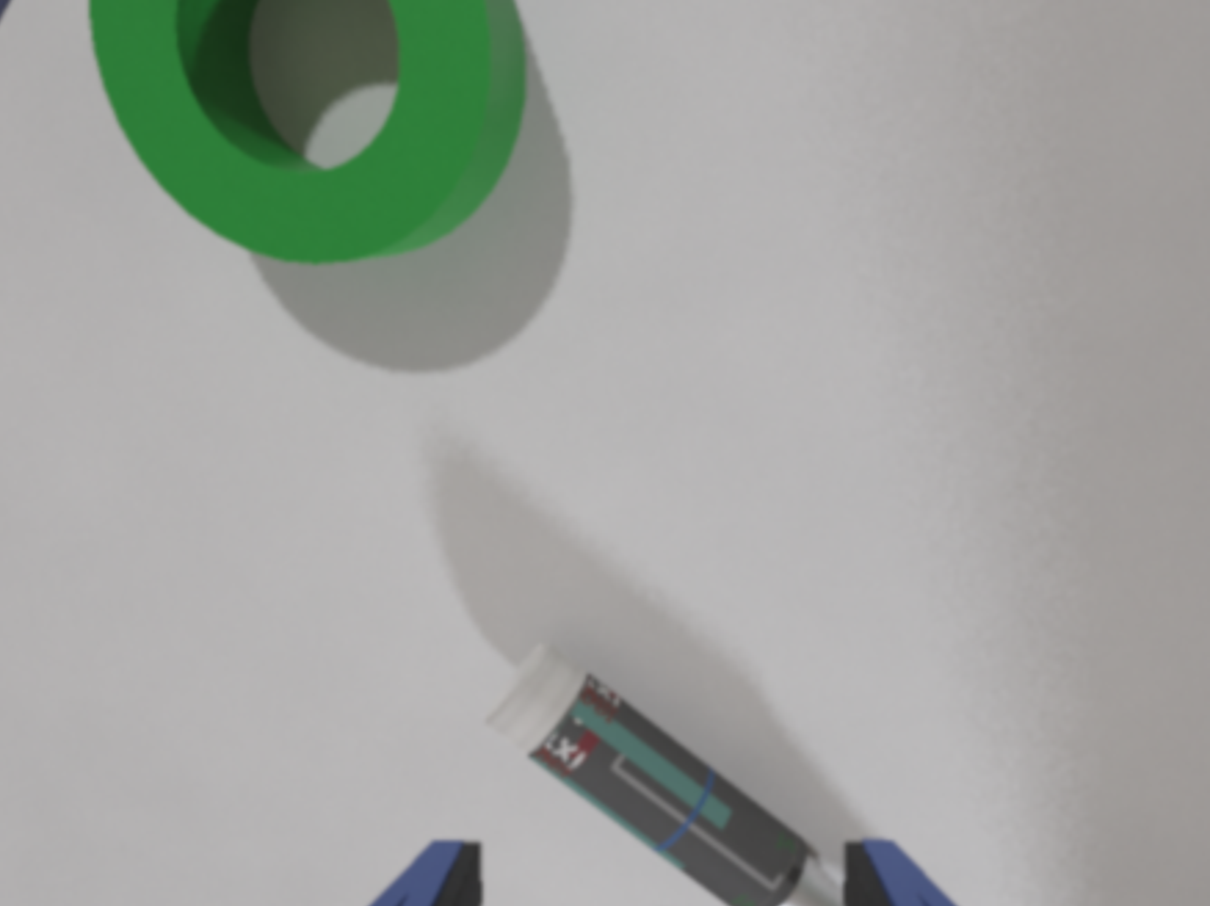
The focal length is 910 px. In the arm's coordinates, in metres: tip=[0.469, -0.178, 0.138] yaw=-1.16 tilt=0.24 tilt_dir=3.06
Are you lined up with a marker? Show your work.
Marker: pixel (669, 799)
Going straight down, the gripper lands at: (697, 667)
Offset right in the image ≈ -0.004 m
Offset up in the image ≈ -0.018 m
Image right, in the arm's axes = (cos(yaw), sin(yaw)) = (cos(-1.16), sin(-1.16)) = (0.399, -0.917)
Image up, in the arm's axes = (-sin(yaw), cos(yaw)) = (0.917, 0.399)
Move = offset right × image right + offset up × image up = -0.004 × (0.399, -0.917) + (-0.018) × (0.917, 0.399) = (-0.018, -0.004) m
Target = tip + move = (0.469, -0.178) + (-0.018, -0.004) = (0.451, -0.182) m
Distance to move = √((-0.018)² + (-0.004)²) = 0.018 m
Lined up (within 0.02 m)? 0.018 < 0.02, so yes
